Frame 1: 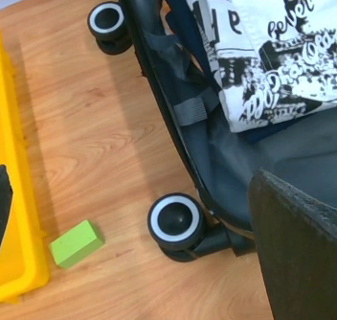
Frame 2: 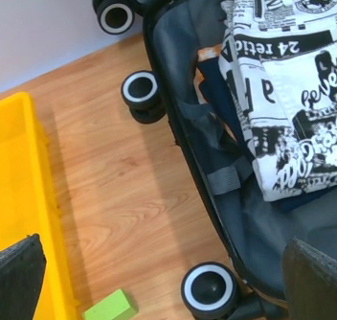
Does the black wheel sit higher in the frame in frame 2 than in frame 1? No
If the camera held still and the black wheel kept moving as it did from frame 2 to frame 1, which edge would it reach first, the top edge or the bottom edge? The top edge
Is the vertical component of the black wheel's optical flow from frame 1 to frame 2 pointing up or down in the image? Down
